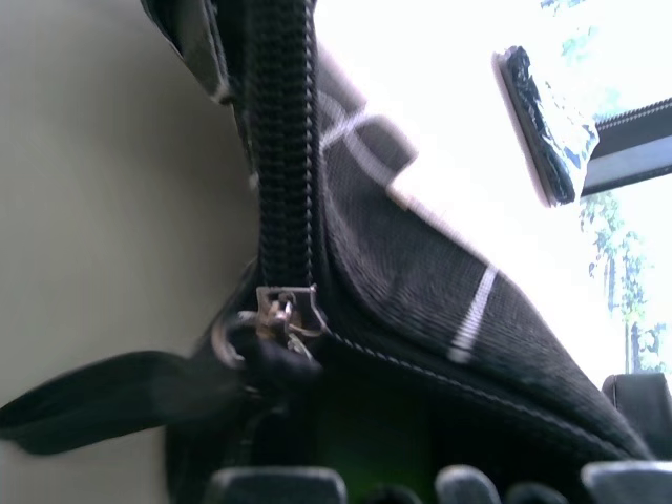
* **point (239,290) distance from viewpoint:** 0.08 m
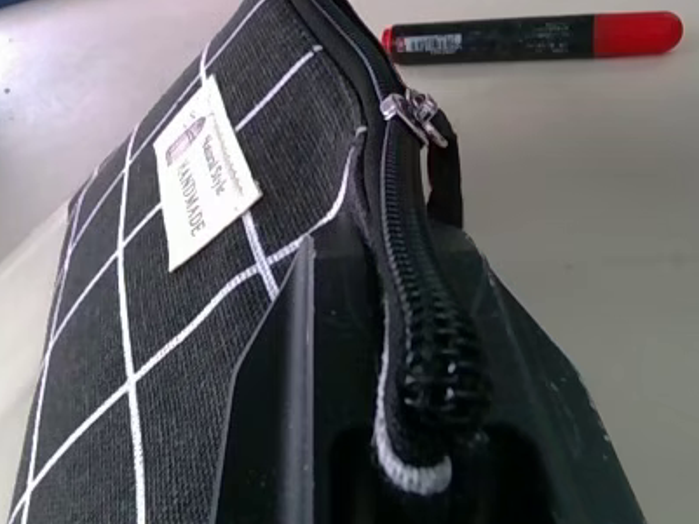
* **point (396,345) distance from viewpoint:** 0.07 m
